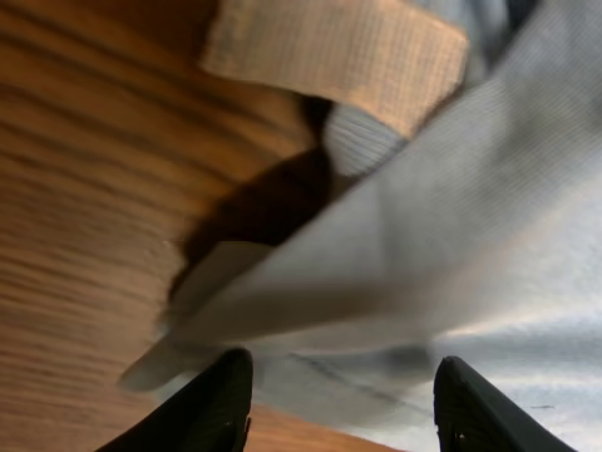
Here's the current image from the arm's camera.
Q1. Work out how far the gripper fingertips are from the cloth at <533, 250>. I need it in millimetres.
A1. 64 mm

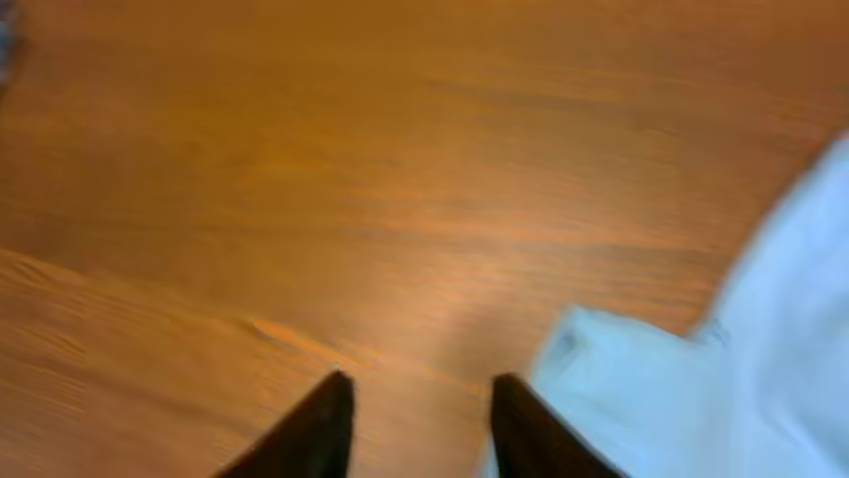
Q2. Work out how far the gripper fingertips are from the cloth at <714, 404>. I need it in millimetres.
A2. 263 mm

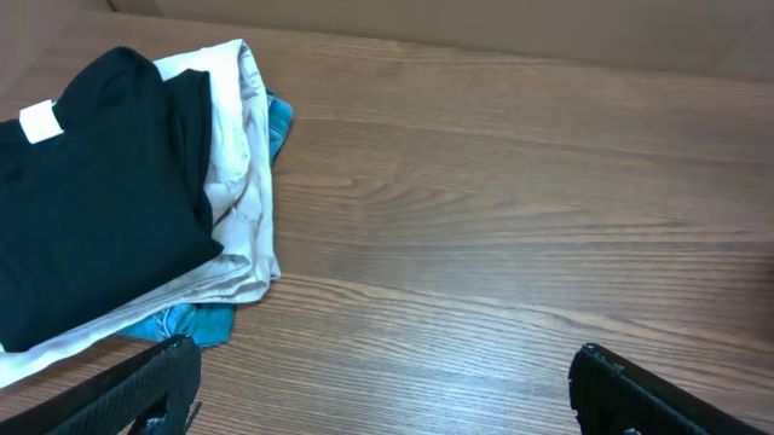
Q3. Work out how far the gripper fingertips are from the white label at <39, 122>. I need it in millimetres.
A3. 400 mm

